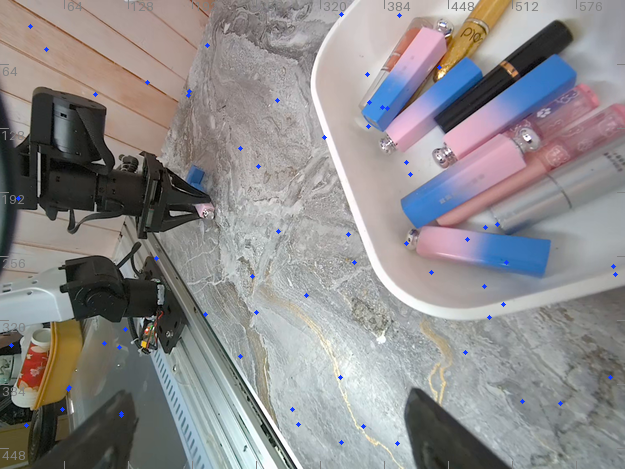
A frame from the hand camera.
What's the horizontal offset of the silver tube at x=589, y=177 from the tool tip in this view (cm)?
right by 17.4
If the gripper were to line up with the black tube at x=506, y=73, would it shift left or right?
right
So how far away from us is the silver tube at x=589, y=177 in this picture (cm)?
15.5
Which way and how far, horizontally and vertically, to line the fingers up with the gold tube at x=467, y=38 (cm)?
right by 14.7 / up by 12.6
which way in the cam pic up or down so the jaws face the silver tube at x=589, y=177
up
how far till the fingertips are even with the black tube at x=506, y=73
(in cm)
16.0
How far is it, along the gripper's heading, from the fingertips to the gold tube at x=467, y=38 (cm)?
19.8
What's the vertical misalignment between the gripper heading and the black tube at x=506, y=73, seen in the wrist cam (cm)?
up by 10.1
